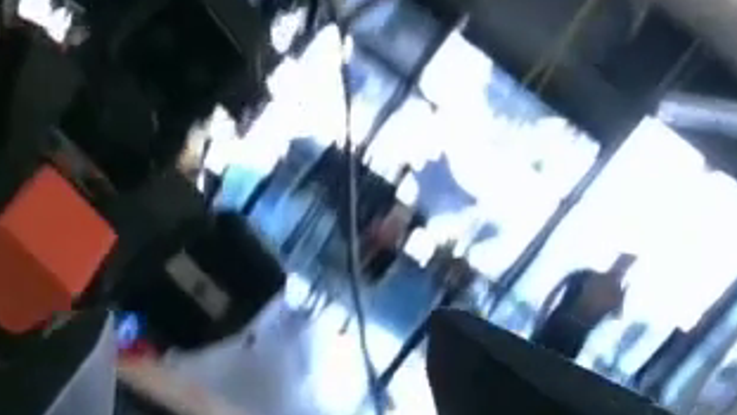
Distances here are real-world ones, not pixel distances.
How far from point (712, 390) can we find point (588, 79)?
66.89 inches

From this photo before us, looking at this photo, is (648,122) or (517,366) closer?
(517,366)

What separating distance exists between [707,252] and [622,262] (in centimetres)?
50.1

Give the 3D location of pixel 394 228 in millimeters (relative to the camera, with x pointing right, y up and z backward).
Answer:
(126, -121, -4489)

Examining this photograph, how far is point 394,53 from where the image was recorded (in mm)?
4284

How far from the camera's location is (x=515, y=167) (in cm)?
452.5

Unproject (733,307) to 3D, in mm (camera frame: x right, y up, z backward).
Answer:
(1966, -552, -4684)

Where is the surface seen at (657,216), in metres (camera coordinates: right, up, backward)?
(1.585, -0.056, -4.719)

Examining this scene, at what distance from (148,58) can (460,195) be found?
428.9 centimetres

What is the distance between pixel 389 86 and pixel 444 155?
494mm

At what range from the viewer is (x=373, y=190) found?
4440 millimetres

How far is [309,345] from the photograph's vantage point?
14.269 ft

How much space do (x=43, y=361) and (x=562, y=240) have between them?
15.489 feet

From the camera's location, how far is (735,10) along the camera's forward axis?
4204 millimetres

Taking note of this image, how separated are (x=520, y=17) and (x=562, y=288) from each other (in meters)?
1.540

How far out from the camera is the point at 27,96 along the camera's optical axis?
22.0 centimetres

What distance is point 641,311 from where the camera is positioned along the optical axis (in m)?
4.740

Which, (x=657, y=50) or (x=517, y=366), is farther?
(x=657, y=50)

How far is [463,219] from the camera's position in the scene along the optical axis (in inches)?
179.45

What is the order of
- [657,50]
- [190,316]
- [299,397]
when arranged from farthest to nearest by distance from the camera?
[657,50]
[299,397]
[190,316]

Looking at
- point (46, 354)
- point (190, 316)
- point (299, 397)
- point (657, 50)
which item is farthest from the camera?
point (657, 50)

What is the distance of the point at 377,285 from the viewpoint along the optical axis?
4.554 m

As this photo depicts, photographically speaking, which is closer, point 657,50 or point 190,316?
point 190,316
